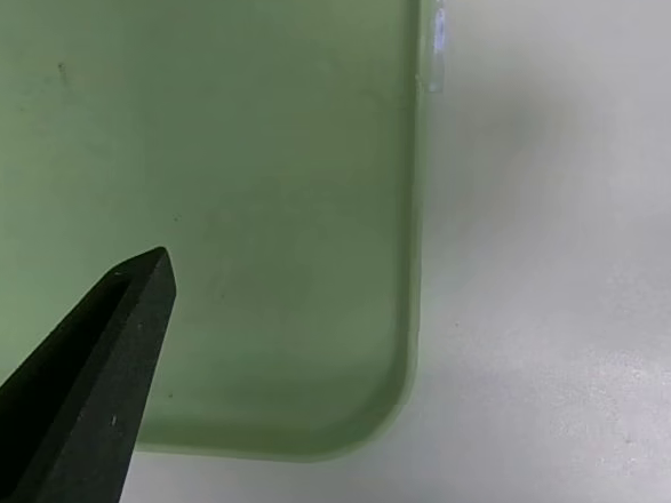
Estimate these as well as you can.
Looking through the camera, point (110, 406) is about 10 cm away.
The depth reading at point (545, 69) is 22 cm.
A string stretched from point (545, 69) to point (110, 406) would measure 17 cm.
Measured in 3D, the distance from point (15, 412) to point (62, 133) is 16 cm.
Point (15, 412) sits 9 cm from the camera.
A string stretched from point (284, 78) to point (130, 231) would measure 7 cm.
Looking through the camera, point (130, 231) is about 24 cm away.
